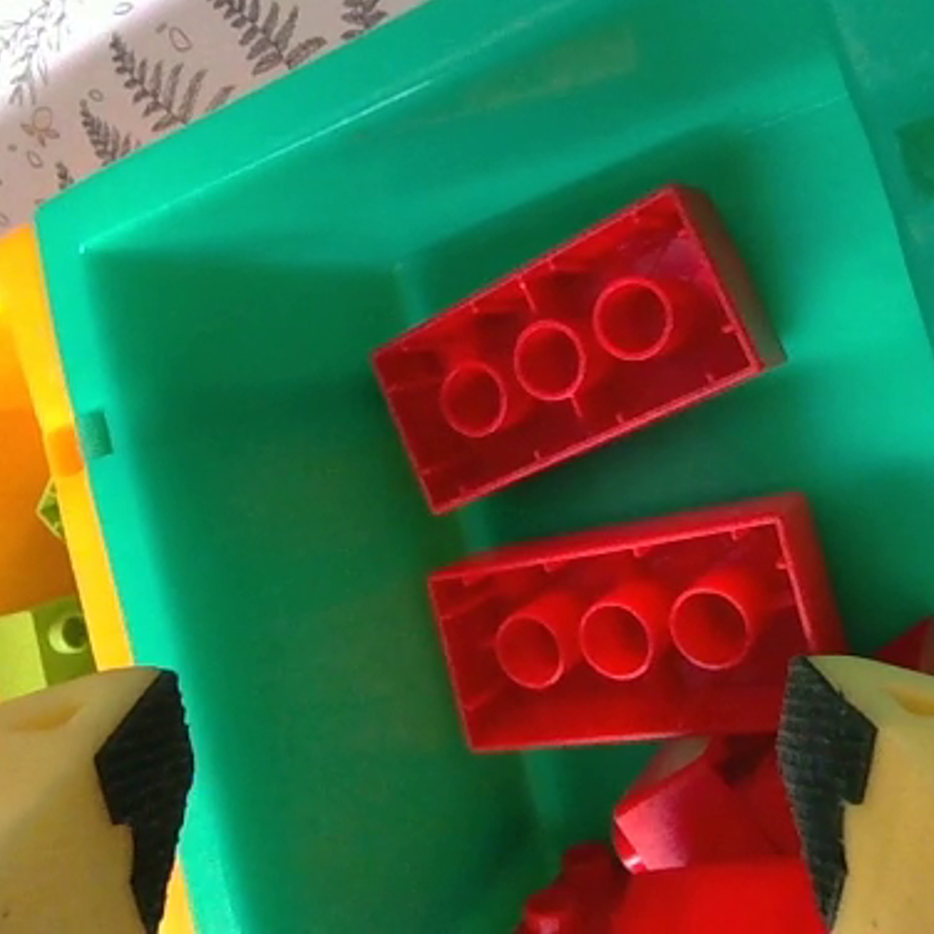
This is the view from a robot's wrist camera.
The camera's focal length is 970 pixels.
Q: In the approach direction, what's the distance between the fingertips and the red lego at pixel [634, 324]? In inches, please. Leave out the unit.
A: 3
Q: Distance and direction, both horizontal and vertical, from the gripper's aim to the red lego at pixel [634, 324]? In inches, please.
A: right 1, up 0
